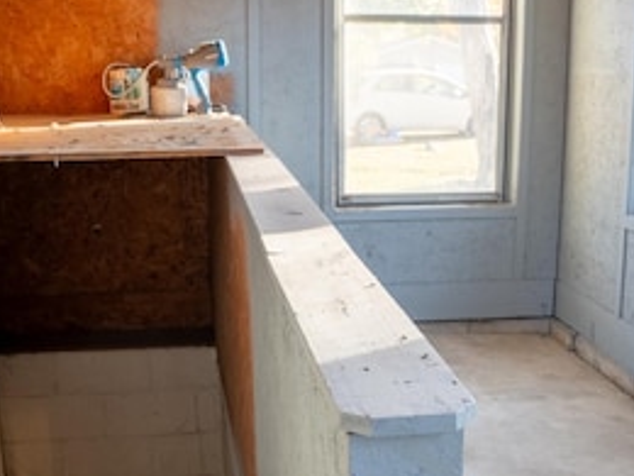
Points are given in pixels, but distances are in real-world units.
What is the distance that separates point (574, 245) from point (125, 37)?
2598mm

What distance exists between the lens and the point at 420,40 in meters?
5.80

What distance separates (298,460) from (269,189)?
1.11 meters

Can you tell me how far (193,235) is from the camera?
4.86 m

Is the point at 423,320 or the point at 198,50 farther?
the point at 423,320

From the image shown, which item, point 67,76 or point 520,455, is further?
point 67,76

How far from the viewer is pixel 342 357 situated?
1443 mm

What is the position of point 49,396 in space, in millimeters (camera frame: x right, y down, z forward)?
(-1148, 684, 4564)

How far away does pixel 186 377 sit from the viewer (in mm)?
4628

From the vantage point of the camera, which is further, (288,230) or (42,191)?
(42,191)

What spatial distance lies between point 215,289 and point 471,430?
124cm

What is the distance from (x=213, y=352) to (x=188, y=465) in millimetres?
509

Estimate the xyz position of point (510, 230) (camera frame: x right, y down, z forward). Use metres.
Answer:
(1.09, -0.04, 5.98)

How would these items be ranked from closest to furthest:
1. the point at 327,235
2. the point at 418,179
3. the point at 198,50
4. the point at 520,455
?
1. the point at 327,235
2. the point at 520,455
3. the point at 198,50
4. the point at 418,179

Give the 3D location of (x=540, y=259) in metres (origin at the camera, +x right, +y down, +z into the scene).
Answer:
(1.27, 0.13, 6.03)

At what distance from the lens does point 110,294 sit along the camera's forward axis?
4.83 metres

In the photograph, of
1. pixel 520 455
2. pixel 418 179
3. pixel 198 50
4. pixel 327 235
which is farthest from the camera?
pixel 418 179

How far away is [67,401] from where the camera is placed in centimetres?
458

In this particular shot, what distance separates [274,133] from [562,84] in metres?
1.60

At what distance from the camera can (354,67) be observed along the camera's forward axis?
5.78 meters

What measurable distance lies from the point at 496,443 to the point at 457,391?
3.20 metres

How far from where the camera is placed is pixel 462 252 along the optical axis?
19.5ft

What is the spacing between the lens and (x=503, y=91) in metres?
5.92
